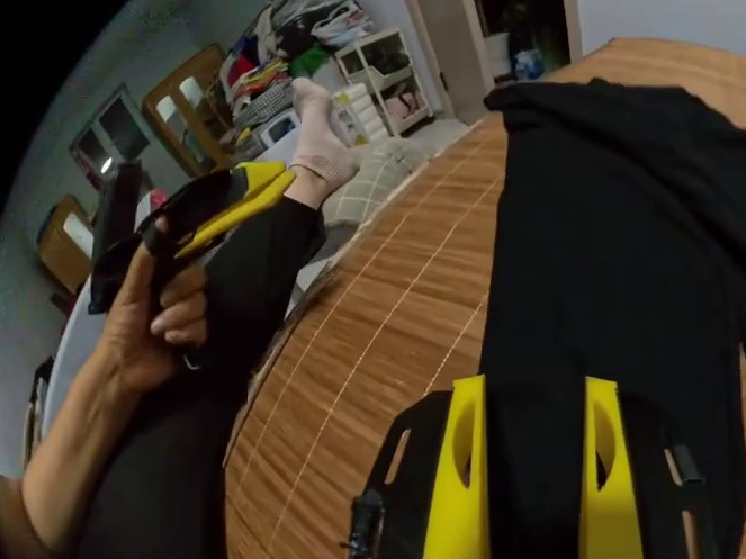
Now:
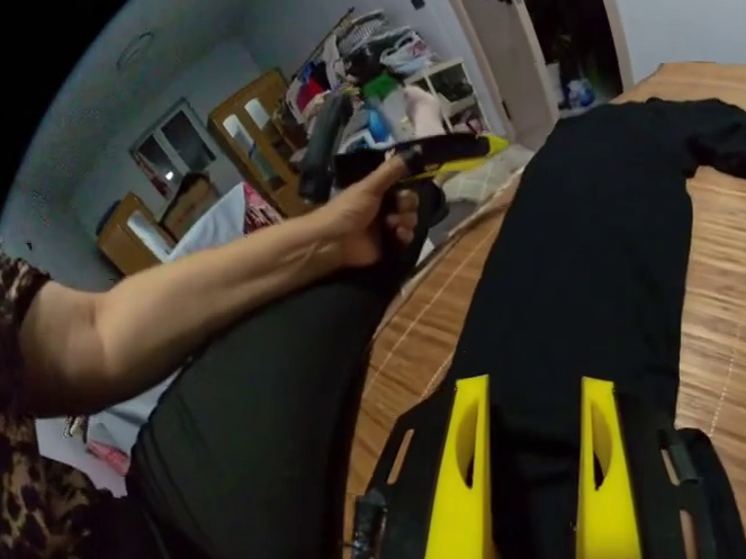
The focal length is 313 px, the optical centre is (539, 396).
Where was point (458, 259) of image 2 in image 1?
[294, 357]
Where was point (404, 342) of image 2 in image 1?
[248, 476]
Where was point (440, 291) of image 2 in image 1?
[275, 408]
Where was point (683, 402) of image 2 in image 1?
out of view
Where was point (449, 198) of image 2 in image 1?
[327, 223]
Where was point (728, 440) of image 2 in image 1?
out of view
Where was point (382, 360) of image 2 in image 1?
[234, 492]
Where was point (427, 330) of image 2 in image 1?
[264, 465]
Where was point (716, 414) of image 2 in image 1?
out of view
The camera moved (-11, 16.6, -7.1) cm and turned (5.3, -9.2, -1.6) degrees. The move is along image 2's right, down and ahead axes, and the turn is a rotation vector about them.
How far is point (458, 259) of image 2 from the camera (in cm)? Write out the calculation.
Match in image 1: (294, 357)
Lens distortion: too large to triangulate
Depth ≈ 39.9 cm
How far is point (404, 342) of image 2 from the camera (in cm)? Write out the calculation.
Match in image 1: (248, 476)
Lens distortion: too large to triangulate
Depth ≈ 35.2 cm
